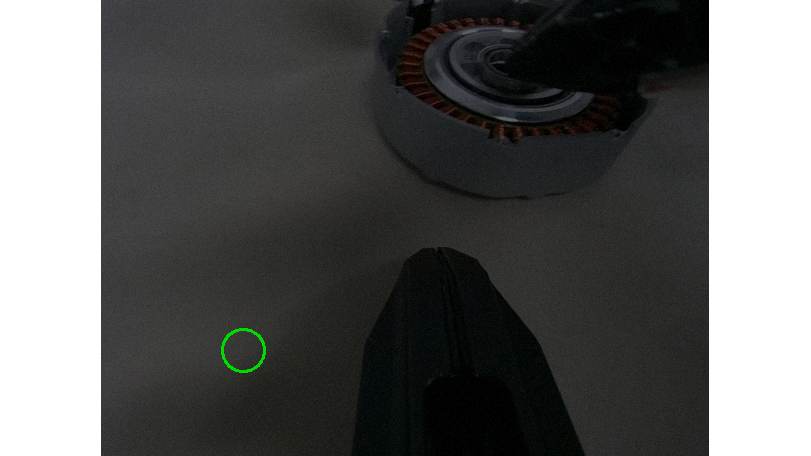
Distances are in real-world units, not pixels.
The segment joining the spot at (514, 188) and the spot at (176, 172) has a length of 109 mm.
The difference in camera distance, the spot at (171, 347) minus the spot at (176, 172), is -31 mm.
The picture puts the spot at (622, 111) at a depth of 122 mm.
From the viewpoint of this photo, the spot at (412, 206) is 121 mm away.
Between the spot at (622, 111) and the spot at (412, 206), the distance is 76 mm.
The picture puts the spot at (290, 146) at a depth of 131 mm.
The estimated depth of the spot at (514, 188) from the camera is 117 mm.
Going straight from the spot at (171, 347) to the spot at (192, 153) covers 67 mm.
